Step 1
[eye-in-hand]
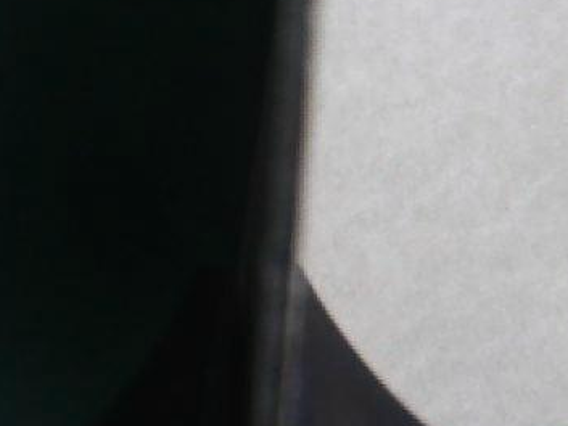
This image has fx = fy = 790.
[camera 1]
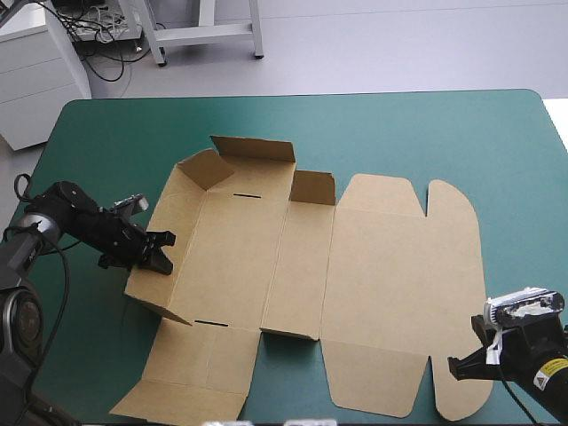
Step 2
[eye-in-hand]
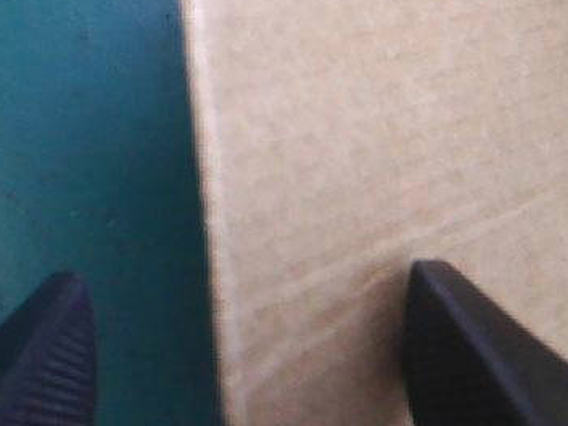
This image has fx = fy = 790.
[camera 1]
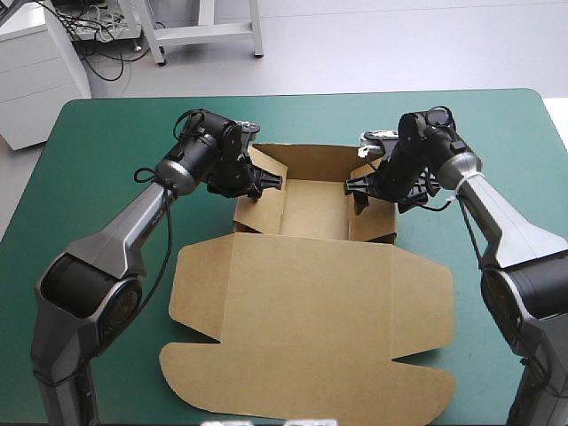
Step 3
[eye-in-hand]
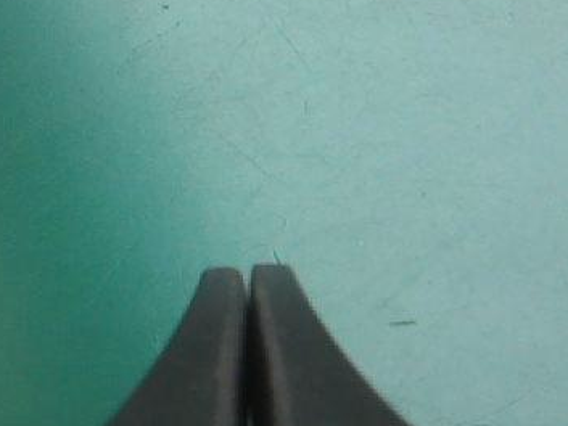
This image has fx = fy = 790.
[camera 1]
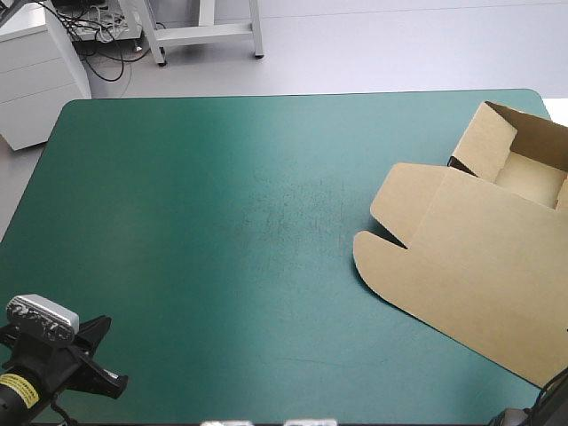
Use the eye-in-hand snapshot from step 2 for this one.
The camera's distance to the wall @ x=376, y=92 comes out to 12.1 cm.
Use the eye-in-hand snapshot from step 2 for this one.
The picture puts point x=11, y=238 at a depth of 20.6 cm.
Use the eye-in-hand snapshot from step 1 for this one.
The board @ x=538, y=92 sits 17.3 cm from the camera.
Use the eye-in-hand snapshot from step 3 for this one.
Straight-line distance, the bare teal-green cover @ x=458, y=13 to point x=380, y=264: 11.9 cm.
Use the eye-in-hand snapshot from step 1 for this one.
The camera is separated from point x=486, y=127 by 17.1 cm.
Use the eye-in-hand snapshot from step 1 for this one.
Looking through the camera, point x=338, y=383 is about 8.6 cm away.
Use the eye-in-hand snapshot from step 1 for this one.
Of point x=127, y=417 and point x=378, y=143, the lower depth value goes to point x=127, y=417.
